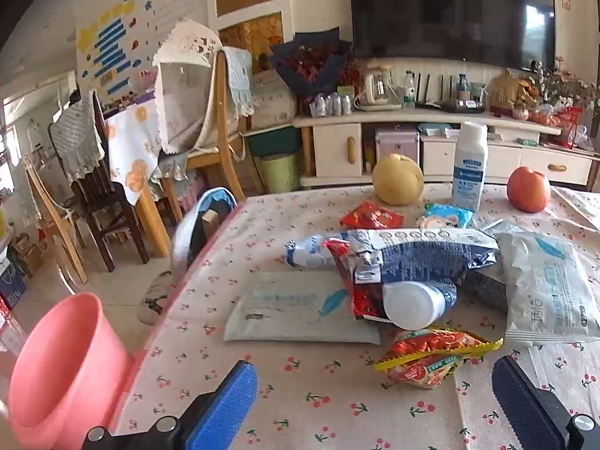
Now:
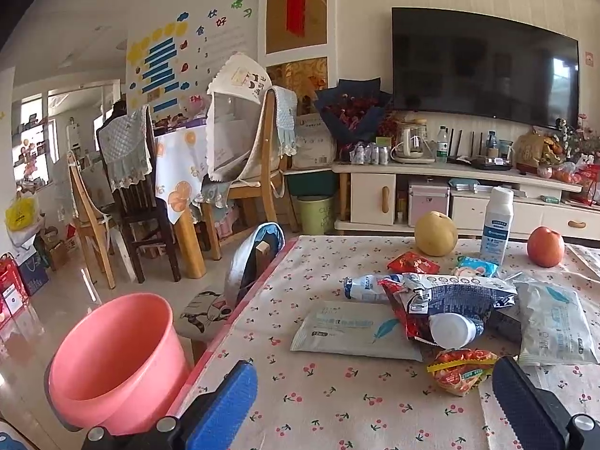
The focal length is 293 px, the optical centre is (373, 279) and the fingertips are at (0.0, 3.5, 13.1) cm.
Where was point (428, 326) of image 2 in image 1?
[381, 299]
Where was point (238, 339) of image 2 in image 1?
[172, 331]
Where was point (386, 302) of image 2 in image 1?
[334, 268]
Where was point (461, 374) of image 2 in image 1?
[426, 366]
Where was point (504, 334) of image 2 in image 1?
[485, 299]
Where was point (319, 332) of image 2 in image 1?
[254, 314]
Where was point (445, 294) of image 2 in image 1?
[402, 255]
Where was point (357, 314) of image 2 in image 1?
[298, 287]
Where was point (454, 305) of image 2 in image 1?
[415, 268]
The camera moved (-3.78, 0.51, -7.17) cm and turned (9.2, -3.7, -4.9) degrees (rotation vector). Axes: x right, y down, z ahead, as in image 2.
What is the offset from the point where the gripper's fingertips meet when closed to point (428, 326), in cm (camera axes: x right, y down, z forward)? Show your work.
Match in image 1: (381, 299)
Lens distortion: small
Without the rotation = (381, 299) rotated by (-9.2, 3.7, 4.9) degrees = (397, 349)
Parallax in x = 397 - 428 = -31 px
Pixels from centre = 397 - 373 = 24 px
Depth = (focal length × move right - pixels from centre × move ahead) / parallax = (293 × (-3.78) - 24 × (-7.17)) / (-31) = (-1107.54 - (-172.08)) / (-31) = -935.46 / (-31) = 30.2 cm
Right of the camera = (x - centre x) × depth / focal length = (428 - 373) × 30.2 / 293 = 5.7 cm
Down from the camera = (y - centre y) × depth / focal length = (326 - 279) × 30.2 / 293 = 4.8 cm
Offset = (right, down, depth) - fingertips = (5.7, 4.8, 30.2) - (0.0, 3.5, 13.1) = (5.7, 1.3, 17.1) cm
Would the fingertips close on that exact spot? no
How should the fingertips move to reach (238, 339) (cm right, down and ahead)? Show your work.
Match in image 1: (172, 331)
Lens distortion: too large to triangulate
Depth ≈ 33.2 cm
Right of the camera ≈ -16.9 cm
Down from the camera ≈ 7.4 cm
Offset = (right, down, depth) - fingertips = (-16.9, 7.4, 33.2) - (0.0, 3.5, 13.1) = (-16.9, 3.9, 20.1) cm
Would the fingertips close on that exact spot? no
